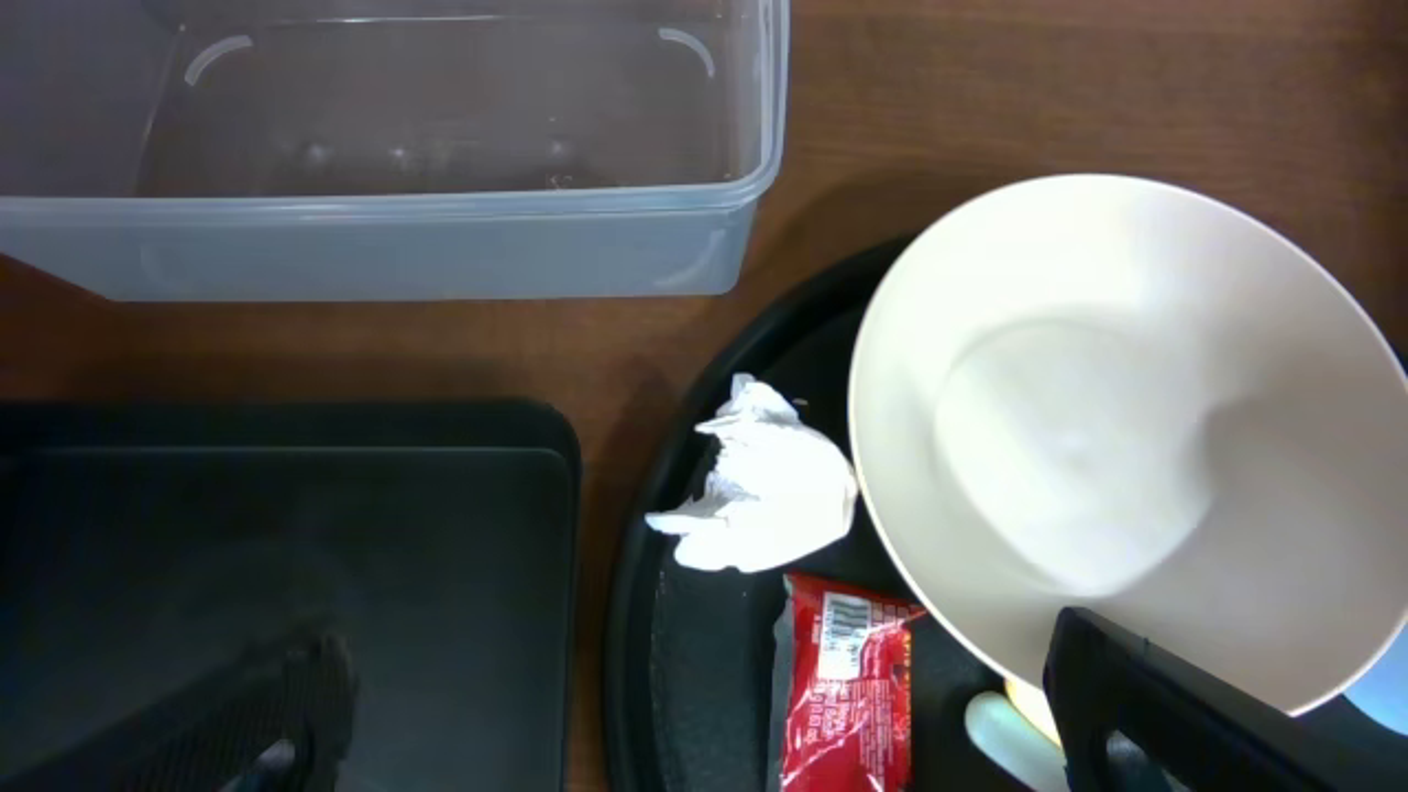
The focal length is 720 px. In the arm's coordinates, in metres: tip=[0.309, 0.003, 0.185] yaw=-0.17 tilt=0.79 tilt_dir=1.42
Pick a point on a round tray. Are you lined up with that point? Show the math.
Round tray: pixel (691, 617)
Going straight down, the gripper lands at: (713, 650)
Gap right in the picture ≈ -0.009 m
Gap up in the picture ≈ 0.013 m
Picture right, in the arm's axes = (cos(yaw), sin(yaw)) = (cos(-0.17), sin(-0.17)) = (0.986, -0.169)
Picture up, in the arm's axes = (-sin(yaw), cos(yaw)) = (0.169, 0.986)
Move = gap right × picture right + gap up × picture up = -0.009 × (0.986, -0.169) + 0.013 × (0.169, 0.986) = (-0.007, 0.014) m
Target = tip + move = (0.309, 0.003) + (-0.007, 0.014) = (0.302, 0.017) m
Distance to move = √((-0.007)² + 0.014²) = 0.016 m
Lined up (within 0.02 m)? 0.016 < 0.02, so yes
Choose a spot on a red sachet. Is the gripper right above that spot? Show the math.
Red sachet: pixel (843, 628)
Going straight down, the gripper lands at: (713, 650)
Gap right in the picture ≈ 0.048 m
Gap up in the picture ≈ 0.008 m
Picture right, in the arm's axes = (cos(yaw), sin(yaw)) = (cos(-0.17), sin(-0.17)) = (0.986, -0.169)
Picture up, in the arm's axes = (-sin(yaw), cos(yaw)) = (0.169, 0.986)
Move = gap right × picture right + gap up × picture up = 0.048 × (0.986, -0.169) + 0.008 × (0.169, 0.986) = (0.049, 0.000) m
Target = tip + move = (0.309, 0.003) + (0.049, 0.000) = (0.358, 0.003) m
Distance to move = √(0.049² + 0.000²) = 0.049 m
Lined up (within 0.02 m)? 0.049 ≥ 0.02, so no
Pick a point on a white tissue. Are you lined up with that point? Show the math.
White tissue: pixel (775, 509)
Going straight down, the gripper lands at: (713, 650)
Gap right in the picture ≈ 0.022 m
Gap up in the picture ≈ 0.048 m
Picture right, in the arm's axes = (cos(yaw), sin(yaw)) = (cos(-0.17), sin(-0.17)) = (0.986, -0.169)
Picture up, in the arm's axes = (-sin(yaw), cos(yaw)) = (0.169, 0.986)
Move = gap right × picture right + gap up × picture up = 0.022 × (0.986, -0.169) + 0.048 × (0.169, 0.986) = (0.030, 0.044) m
Target = tip + move = (0.309, 0.003) + (0.030, 0.044) = (0.339, 0.047) m
Distance to move = √(0.030² + 0.044²) = 0.053 m
Lined up (within 0.02 m)? 0.053 ≥ 0.02, so no
